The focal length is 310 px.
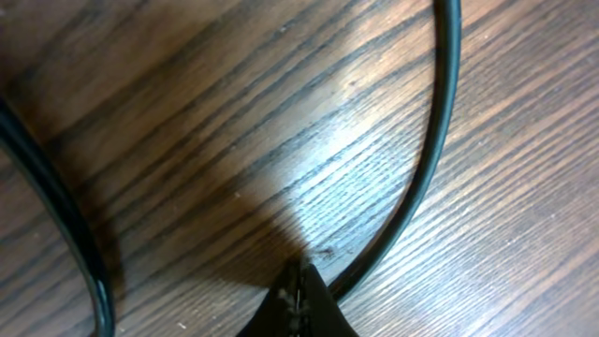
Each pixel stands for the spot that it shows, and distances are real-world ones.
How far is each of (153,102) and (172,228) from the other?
0.032 m

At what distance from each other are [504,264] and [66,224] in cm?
14.9

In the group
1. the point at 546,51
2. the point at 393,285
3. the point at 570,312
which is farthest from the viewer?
the point at 570,312

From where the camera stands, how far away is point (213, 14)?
59mm

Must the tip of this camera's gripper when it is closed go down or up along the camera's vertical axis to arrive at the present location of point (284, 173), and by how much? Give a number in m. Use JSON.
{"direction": "up", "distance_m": 0.033}

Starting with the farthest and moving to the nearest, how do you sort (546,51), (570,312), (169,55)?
(570,312) > (546,51) > (169,55)

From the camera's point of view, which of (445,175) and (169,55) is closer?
(169,55)

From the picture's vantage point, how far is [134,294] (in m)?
0.083

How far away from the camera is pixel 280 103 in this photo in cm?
7.0

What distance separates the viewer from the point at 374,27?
6.9 cm

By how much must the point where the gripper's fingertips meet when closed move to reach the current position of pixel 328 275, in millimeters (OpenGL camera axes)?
(10, -1, -4)

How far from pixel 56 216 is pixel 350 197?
7.2 cm

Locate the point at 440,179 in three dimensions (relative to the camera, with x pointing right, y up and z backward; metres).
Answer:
(0.043, -0.003, -0.094)

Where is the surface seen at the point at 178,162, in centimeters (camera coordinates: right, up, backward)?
(-2.8, 0.2, -7.1)

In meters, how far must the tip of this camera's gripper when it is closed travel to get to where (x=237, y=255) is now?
0.021

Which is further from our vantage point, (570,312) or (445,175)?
(570,312)

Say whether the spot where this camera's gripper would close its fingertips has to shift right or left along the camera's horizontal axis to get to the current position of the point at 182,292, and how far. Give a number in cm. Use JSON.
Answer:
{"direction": "left", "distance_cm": 3.3}

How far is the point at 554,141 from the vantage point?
0.099 meters

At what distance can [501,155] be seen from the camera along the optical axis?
9.6 cm

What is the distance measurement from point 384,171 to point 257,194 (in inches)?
1.43

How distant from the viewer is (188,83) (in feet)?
0.210

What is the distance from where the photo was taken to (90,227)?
7.2cm

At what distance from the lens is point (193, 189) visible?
75mm

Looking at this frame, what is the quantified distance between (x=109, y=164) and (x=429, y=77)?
0.259 ft

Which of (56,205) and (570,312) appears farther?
(570,312)

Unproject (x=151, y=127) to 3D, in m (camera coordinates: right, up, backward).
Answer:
(-0.032, 0.009, -0.066)
